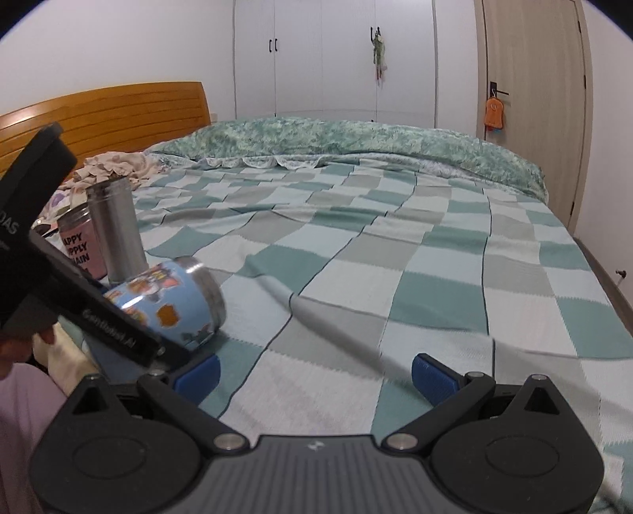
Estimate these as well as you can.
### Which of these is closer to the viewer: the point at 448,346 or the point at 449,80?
Checking the point at 448,346 against the point at 449,80, the one with less depth is the point at 448,346.

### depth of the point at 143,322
Seen from the camera, the point at 143,322 lies at a depth of 18cm.

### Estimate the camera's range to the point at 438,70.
The camera is separated from the point at 438,70 by 151cm.

